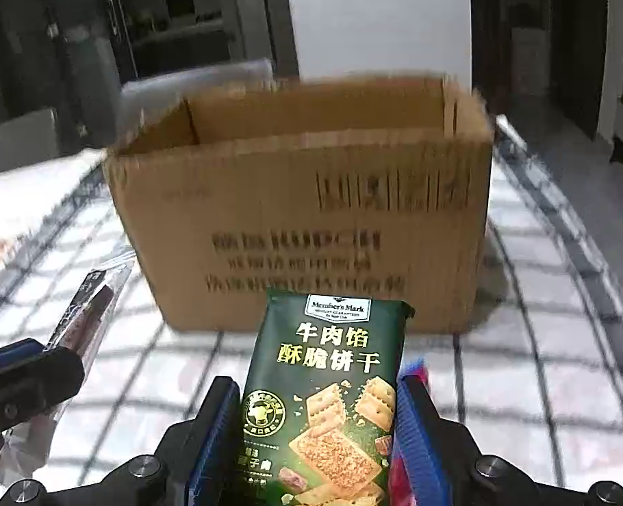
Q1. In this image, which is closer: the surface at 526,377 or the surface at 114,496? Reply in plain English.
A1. Between the surface at 526,377 and the surface at 114,496, the one that comes first in depth is the surface at 114,496.

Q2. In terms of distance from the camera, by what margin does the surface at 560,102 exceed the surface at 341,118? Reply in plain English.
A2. Along the viewing axis, the surface at 560,102 lies beyond the surface at 341,118 by 239.8 cm.

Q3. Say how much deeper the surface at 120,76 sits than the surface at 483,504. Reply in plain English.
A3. From the camera, the surface at 120,76 is more distant than the surface at 483,504 by 147.4 cm.

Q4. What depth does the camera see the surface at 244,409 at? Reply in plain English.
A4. The surface at 244,409 is at a depth of 11.4 cm.

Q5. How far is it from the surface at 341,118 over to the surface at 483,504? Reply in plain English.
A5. The estimated distance from the surface at 483,504 to the surface at 341,118 is 32.4 cm.

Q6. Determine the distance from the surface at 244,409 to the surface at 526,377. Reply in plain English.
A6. Straight-line distance, the surface at 244,409 to the surface at 526,377: 21.7 cm.

